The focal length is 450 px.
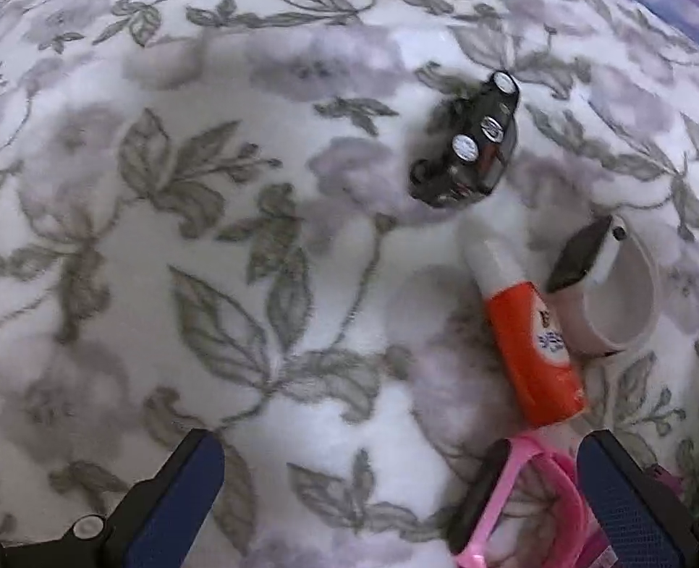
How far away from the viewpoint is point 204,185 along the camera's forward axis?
18.0 centimetres

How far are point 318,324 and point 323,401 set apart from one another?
28mm

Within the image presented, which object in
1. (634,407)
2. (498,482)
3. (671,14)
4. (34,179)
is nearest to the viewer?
(498,482)

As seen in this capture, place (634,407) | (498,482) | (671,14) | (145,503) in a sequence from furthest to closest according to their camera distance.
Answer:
(671,14) → (634,407) → (498,482) → (145,503)

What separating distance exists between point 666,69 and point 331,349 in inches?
11.74

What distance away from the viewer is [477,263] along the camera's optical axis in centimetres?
16.7

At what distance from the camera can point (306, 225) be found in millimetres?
175

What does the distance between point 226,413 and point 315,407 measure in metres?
0.032

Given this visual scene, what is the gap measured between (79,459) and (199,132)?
0.487 feet

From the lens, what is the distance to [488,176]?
160 mm

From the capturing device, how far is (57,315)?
158mm

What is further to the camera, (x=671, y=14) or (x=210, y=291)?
(x=671, y=14)

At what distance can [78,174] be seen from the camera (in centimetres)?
17.9

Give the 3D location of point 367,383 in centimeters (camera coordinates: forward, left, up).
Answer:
(15.7, -0.6, -3.6)

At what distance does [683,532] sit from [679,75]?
317 mm

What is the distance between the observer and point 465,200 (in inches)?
6.55

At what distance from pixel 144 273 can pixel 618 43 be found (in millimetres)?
315

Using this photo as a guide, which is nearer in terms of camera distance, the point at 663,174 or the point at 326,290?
the point at 326,290

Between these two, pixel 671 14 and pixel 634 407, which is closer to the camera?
pixel 634 407

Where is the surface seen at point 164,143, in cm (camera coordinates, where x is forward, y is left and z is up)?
(18.6, 8.6, 6.5)

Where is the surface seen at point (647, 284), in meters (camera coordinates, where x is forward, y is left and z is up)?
(0.158, -0.126, 0.002)

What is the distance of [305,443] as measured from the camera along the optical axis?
0.149 m

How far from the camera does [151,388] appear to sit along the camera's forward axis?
0.152 m
